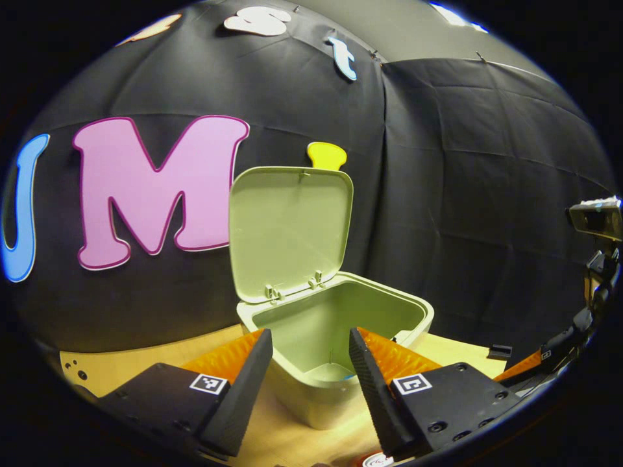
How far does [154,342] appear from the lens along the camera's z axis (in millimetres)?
327

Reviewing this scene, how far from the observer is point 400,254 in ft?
2.62

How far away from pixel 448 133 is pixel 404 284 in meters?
0.76

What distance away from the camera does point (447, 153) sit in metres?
0.65

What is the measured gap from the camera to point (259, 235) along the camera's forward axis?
9.55 inches

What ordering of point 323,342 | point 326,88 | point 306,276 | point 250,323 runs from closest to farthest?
point 250,323
point 306,276
point 323,342
point 326,88

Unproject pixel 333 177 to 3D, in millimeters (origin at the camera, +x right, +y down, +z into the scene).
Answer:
(31, -91, 287)

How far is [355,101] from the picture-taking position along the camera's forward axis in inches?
24.38

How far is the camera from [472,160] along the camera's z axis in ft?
1.95

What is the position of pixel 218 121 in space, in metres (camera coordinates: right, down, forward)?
(-0.186, -0.259, 0.333)

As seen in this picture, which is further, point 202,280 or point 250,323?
point 202,280

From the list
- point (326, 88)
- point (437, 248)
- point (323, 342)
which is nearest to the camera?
point (323, 342)

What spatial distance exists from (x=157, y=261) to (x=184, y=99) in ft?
1.19

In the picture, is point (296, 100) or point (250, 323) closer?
point (250, 323)

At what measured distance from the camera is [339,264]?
0.34 m

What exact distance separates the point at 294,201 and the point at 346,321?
261mm

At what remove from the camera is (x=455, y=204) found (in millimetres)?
653

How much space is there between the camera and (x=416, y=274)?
2.497 feet

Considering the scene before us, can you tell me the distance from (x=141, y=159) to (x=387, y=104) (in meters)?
1.00

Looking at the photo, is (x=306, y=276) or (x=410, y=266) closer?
(x=306, y=276)

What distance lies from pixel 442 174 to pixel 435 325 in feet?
2.33

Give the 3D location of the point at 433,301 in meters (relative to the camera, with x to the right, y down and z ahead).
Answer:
(0.504, 0.316, 0.709)

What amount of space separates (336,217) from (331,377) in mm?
409
